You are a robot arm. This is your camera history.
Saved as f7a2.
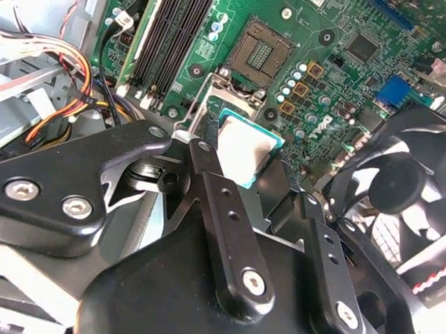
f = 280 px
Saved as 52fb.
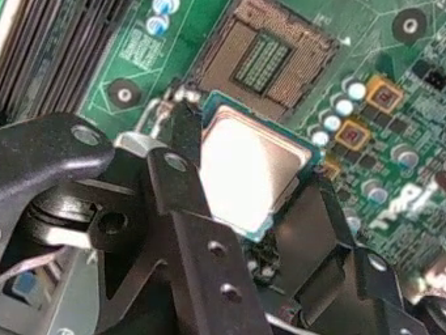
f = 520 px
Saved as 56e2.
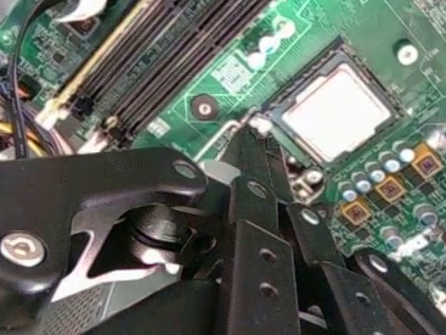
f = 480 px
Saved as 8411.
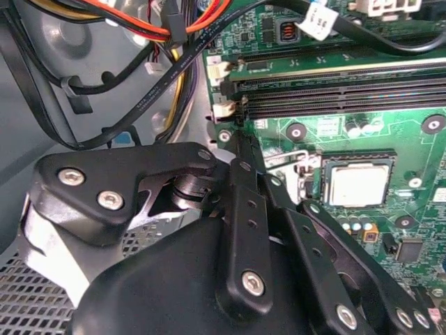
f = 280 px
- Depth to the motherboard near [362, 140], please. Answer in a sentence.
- From the lens, the motherboard near [362, 140] is about 7 in away.
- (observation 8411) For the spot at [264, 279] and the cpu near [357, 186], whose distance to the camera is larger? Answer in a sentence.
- As for the spot at [264, 279] and the cpu near [357, 186], the farther away is the cpu near [357, 186].
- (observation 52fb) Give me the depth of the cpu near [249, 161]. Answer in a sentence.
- From where the picture was taken, the cpu near [249, 161] is about 6 in away.
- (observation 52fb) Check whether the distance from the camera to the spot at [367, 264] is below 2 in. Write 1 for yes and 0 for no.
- 0
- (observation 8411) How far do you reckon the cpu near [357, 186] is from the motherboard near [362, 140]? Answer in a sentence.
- The straight-line distance between the cpu near [357, 186] and the motherboard near [362, 140] is 1 in.
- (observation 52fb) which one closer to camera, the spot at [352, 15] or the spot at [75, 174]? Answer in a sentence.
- Of the spot at [352, 15] and the spot at [75, 174], the one in front from the camera's view is the spot at [75, 174].
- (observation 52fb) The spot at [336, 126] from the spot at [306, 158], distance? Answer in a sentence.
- Measured point to point, the spot at [336, 126] and the spot at [306, 158] are 2 in apart.
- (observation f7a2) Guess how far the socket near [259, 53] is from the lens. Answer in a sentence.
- The depth of the socket near [259, 53] is 9 in.
